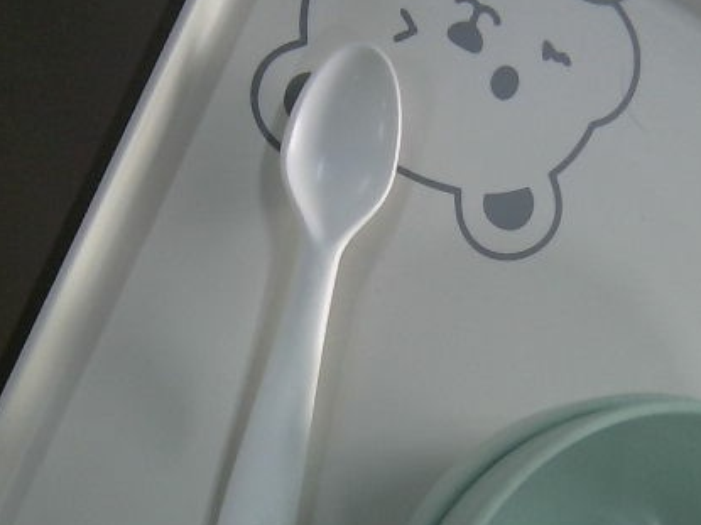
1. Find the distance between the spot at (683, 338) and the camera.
Maybe 252 millimetres.
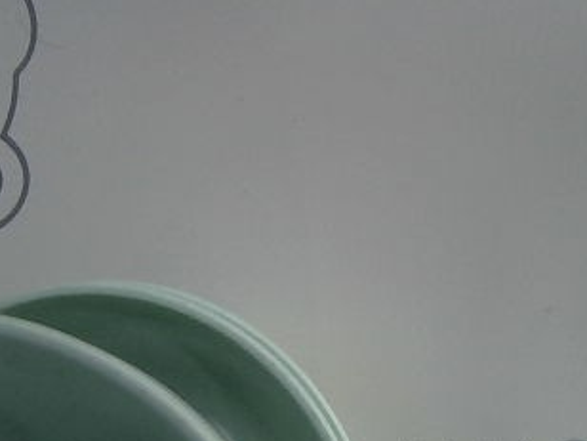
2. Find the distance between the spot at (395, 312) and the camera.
Maybe 261 millimetres.
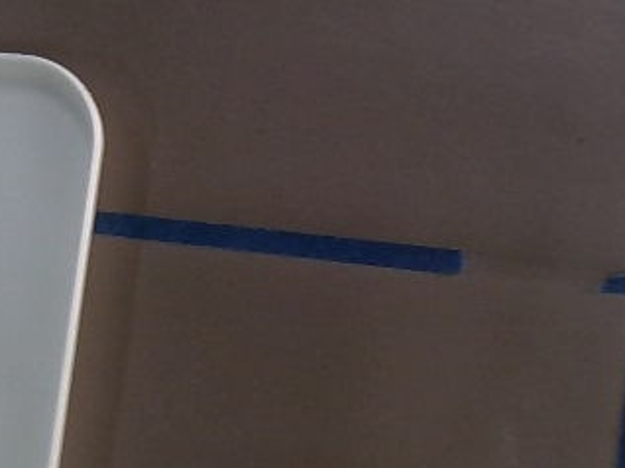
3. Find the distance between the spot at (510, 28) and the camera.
Maybe 360 millimetres.
